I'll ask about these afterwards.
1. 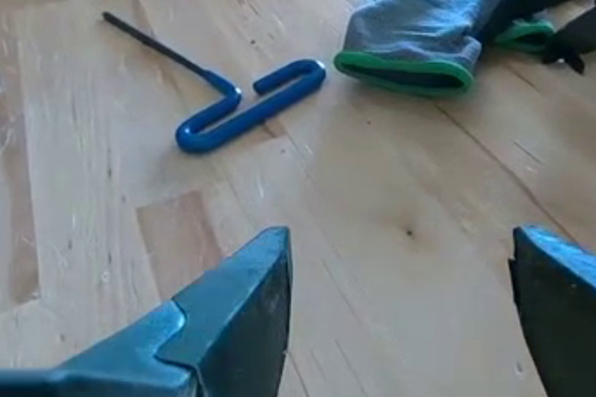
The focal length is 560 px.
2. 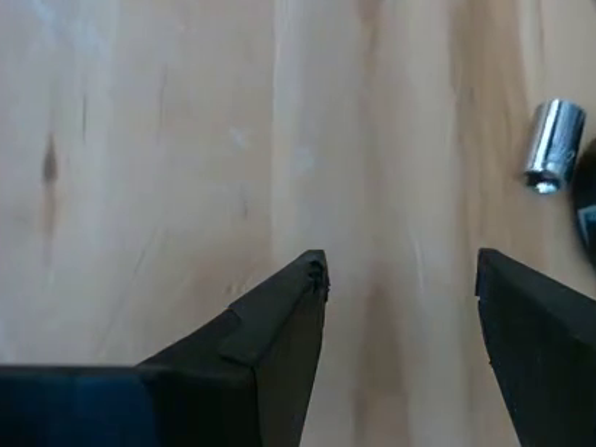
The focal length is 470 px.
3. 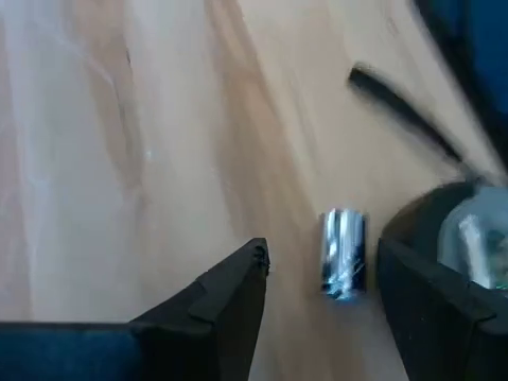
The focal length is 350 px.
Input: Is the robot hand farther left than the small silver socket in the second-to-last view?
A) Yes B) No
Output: A
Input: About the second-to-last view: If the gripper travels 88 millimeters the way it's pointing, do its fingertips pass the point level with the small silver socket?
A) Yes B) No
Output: A
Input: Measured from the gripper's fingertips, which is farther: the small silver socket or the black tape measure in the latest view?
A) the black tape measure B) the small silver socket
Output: A
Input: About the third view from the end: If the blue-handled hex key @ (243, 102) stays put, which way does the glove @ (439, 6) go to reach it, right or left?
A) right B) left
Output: B
